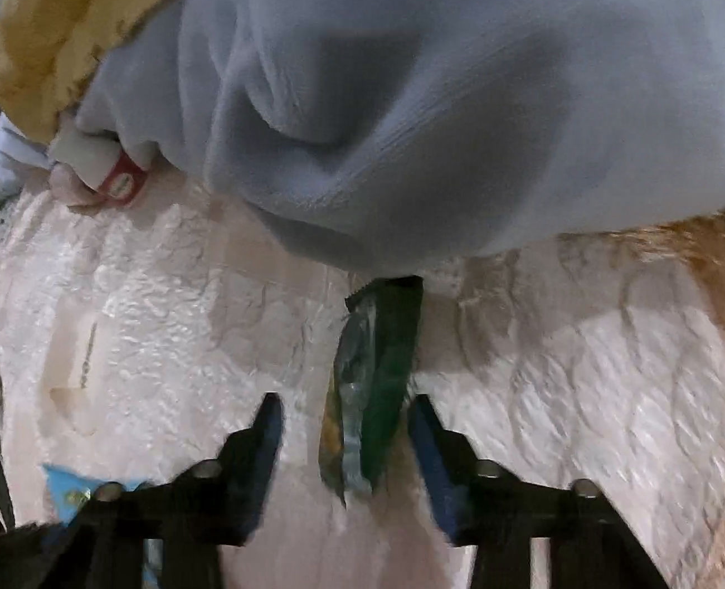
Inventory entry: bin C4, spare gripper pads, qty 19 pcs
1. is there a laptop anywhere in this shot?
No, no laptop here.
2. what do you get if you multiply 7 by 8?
7 times 8 is 56.
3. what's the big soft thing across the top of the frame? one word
Fabric
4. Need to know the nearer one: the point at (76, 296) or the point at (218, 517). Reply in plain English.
That's the point at (218, 517).
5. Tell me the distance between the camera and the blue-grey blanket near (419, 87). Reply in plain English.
Depth: 2.0 in.
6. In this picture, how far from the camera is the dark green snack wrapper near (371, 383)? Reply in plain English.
That's 4.4 in.
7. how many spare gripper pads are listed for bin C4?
19 pcs
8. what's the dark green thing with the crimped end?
It looks like a small snack or candy wrapper.
